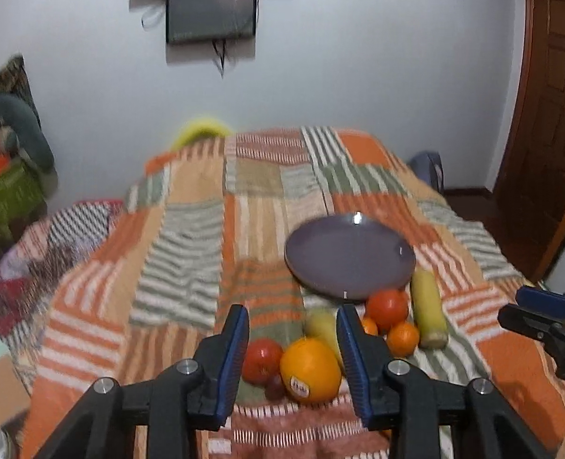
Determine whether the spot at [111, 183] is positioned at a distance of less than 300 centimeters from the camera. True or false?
True.
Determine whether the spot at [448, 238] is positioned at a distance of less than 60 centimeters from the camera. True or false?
True.
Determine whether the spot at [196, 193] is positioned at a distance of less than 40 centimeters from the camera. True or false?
False.
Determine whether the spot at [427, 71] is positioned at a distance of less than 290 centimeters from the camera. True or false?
True.
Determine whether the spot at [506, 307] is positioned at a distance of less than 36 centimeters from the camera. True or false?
True.
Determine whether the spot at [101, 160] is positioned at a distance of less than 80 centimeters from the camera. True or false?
False.
